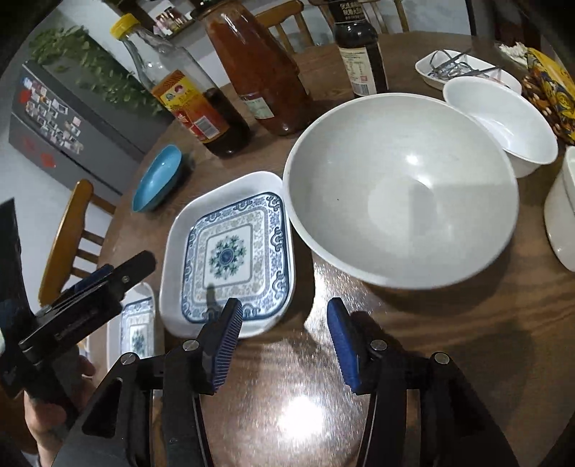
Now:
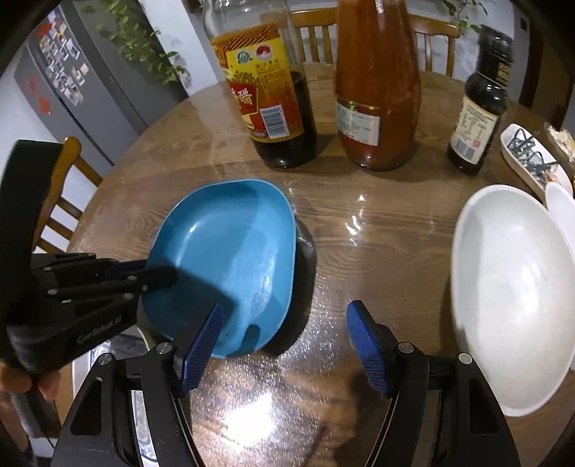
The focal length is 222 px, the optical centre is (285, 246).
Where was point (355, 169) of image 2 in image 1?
[275, 139]
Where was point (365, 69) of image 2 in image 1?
[239, 71]
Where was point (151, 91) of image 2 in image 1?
[143, 124]
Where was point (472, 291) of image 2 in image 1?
[370, 194]
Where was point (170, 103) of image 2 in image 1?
[163, 130]
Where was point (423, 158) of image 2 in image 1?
hidden
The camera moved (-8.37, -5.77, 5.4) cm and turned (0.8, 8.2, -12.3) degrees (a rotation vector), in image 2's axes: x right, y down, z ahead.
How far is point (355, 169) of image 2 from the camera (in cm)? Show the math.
Same point in image 1: (275, 139)
Lens distortion: too large to triangulate
Depth ≈ 19.3 cm
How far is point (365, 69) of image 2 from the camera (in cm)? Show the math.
Same point in image 1: (239, 71)
Lens distortion: too large to triangulate
Depth ≈ 10.6 cm
